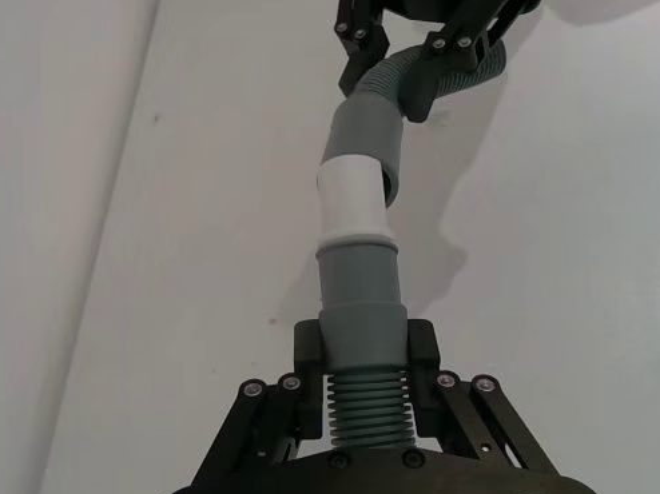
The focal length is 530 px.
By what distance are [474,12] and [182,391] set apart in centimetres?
25.3

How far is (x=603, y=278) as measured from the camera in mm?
289

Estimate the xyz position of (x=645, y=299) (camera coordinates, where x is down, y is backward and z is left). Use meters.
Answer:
(0.028, -0.276, -0.171)

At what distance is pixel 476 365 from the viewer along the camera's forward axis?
0.901 feet

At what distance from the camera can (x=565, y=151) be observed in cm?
34.8

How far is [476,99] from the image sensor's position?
1.317 ft

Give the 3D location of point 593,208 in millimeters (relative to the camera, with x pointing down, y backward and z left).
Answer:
(-23, -317, -161)

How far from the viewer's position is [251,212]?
39.8cm

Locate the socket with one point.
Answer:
(366, 136)

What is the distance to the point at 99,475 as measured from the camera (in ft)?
0.949

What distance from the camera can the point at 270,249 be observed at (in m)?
0.370

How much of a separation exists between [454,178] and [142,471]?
26.6cm

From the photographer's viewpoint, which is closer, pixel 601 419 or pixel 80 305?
pixel 601 419

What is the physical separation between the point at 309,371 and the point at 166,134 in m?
0.406

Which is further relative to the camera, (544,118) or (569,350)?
(544,118)

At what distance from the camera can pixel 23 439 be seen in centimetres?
31.8

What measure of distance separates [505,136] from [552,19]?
5.32 inches
